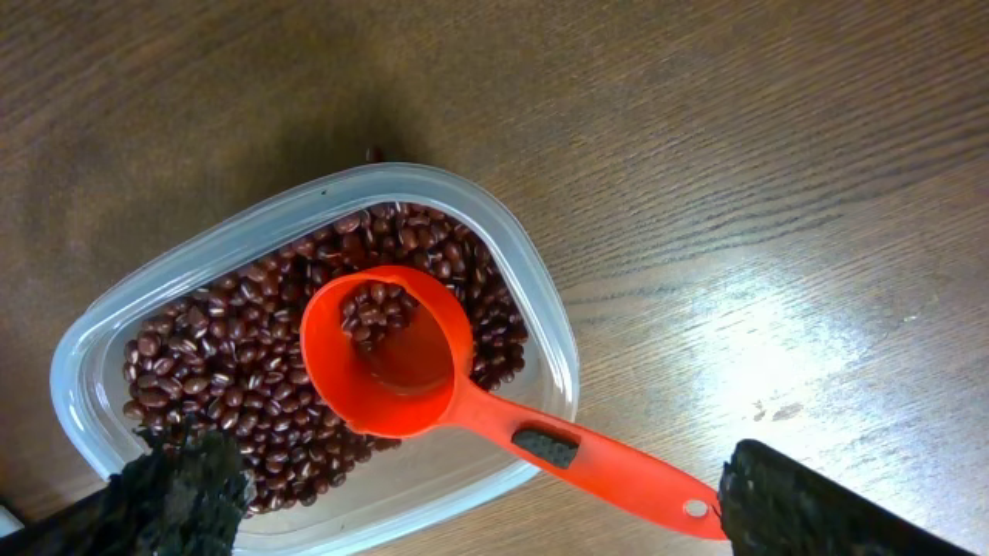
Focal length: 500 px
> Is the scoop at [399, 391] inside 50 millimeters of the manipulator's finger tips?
no
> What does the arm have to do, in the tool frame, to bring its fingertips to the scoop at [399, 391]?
left 34 millimeters, down 44 millimeters and forward 79 millimeters
